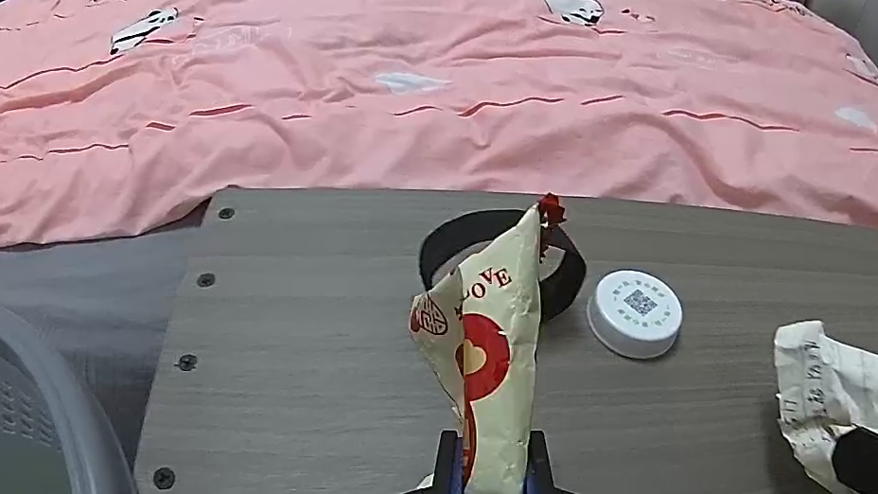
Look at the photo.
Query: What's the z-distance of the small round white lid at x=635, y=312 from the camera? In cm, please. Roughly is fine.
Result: 23
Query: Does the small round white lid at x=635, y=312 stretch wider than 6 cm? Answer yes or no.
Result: no
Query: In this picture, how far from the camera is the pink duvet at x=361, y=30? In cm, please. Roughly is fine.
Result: 58
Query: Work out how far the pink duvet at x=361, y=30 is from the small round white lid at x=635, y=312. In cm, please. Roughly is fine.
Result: 52
